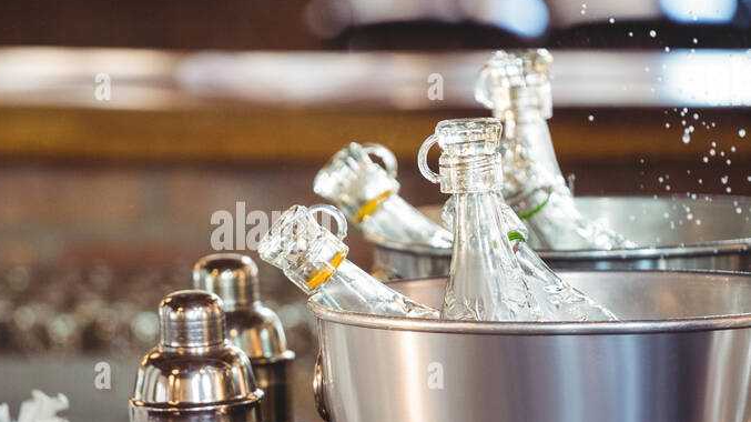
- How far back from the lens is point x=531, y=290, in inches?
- 62.7 inches
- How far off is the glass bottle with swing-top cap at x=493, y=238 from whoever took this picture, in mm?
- 1581 millimeters
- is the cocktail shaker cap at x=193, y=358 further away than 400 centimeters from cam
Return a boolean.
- false
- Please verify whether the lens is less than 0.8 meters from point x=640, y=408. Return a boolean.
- false
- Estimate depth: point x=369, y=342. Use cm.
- 150.2 centimeters
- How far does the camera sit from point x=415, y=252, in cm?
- 181.1 centimeters
